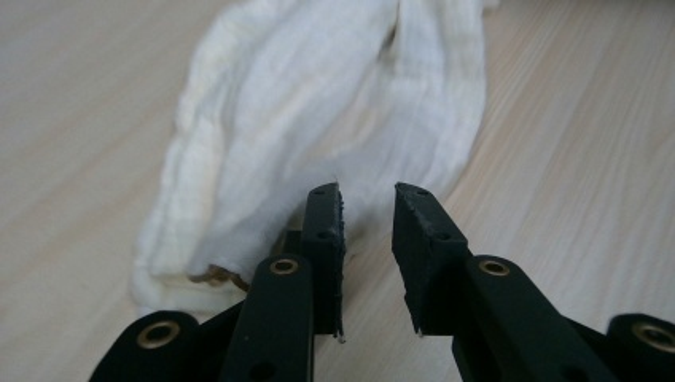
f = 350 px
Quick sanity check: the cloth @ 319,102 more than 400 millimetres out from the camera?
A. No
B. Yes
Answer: A
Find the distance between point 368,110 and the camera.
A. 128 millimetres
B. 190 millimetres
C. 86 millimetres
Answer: B
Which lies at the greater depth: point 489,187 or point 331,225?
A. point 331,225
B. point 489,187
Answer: B
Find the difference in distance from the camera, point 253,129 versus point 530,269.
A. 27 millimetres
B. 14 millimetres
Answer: A
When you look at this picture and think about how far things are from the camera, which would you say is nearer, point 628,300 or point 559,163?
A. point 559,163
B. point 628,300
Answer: B
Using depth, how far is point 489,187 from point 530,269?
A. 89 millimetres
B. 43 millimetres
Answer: B
